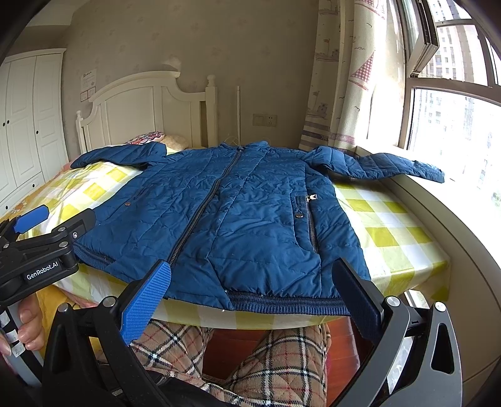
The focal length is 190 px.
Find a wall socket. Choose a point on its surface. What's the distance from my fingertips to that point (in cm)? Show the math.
Where the fingertips would meet: at (254, 260), depth ≈ 12.9 cm
Wall socket: at (260, 119), depth ≈ 129.4 cm
Ahead = object depth − fingertip depth = 129.4 − 12.9 = 116.5 cm
Right of the fingertips ≈ 5.2 cm
Down from the fingertips ≈ -67.2 cm
Total distance = √(ahead² + right² + down²) = √(116.5² + 5.2² + (-67.2)²) = 134.6 cm
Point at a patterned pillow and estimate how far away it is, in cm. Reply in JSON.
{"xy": [155, 136], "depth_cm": 113.0}
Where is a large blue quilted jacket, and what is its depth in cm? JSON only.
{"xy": [251, 226], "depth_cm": 26.1}
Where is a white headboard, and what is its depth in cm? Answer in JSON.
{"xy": [145, 102], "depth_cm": 118.1}
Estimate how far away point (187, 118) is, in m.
1.264
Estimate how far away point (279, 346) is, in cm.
28.1
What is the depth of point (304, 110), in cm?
124.0
